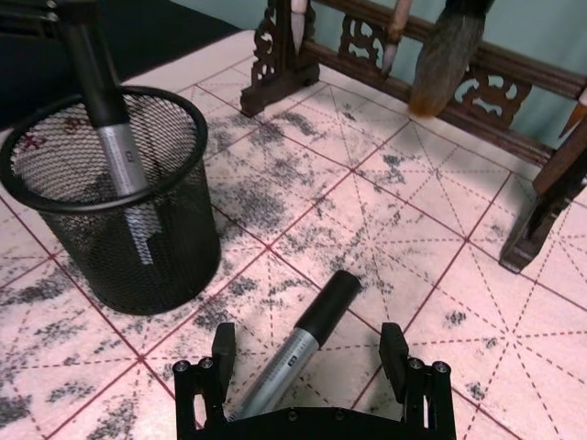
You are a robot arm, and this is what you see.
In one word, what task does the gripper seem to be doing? Grasping
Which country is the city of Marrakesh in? Marrakesh is in Morocco.
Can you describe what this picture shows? A robot gripper reaches toward a black-capped marker lying on a grid-lined, ink-spotted sheet, beside a black mesh cup holding another marker and a dark wooden rack of hanging brushes.
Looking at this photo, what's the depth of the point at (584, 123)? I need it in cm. 20.2
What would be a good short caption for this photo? Robot gripper reaching for a marker
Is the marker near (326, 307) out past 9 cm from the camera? yes
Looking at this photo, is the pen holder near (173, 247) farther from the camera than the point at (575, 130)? no
